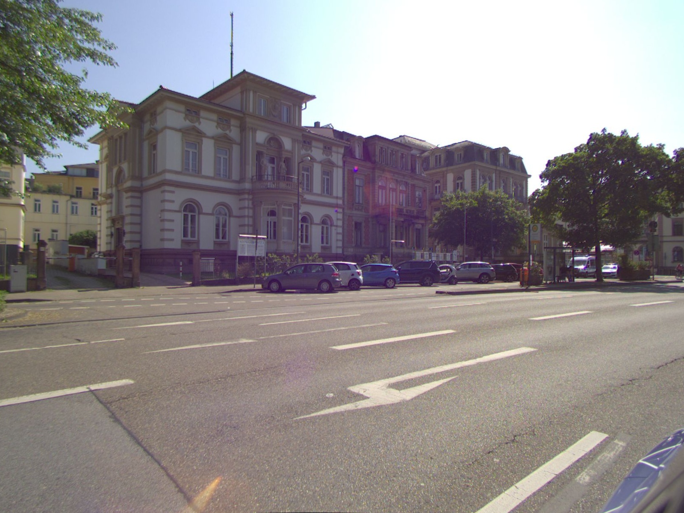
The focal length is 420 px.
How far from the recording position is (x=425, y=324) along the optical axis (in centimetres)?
939

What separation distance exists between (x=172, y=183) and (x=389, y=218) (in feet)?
69.7

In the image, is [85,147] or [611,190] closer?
[85,147]

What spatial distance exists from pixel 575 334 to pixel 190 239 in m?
25.4

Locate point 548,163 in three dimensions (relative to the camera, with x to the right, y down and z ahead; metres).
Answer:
(15.28, -6.64, 32.67)

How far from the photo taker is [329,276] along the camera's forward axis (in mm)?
20947

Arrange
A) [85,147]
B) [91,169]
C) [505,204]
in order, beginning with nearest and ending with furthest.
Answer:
1. [85,147]
2. [505,204]
3. [91,169]

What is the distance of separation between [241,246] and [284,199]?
6.85 meters

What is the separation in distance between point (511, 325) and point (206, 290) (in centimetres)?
1605

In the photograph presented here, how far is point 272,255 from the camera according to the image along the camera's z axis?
2685 cm

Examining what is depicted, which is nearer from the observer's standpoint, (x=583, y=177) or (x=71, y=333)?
(x=71, y=333)

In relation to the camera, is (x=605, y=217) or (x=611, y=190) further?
(x=605, y=217)

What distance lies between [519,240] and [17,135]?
154 ft

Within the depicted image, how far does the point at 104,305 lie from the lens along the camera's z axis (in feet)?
44.6

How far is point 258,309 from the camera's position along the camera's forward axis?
13.0m

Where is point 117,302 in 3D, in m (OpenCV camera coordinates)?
(-8.10, 1.61, 14.76)

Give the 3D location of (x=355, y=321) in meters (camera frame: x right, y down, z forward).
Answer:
(0.29, 1.45, 9.90)

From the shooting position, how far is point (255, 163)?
31558 millimetres

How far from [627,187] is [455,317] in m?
23.6

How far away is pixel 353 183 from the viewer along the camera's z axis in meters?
40.8

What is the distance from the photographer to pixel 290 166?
112ft

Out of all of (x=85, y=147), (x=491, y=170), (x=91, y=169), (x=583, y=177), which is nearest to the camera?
(x=85, y=147)

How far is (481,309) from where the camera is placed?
12.5 metres
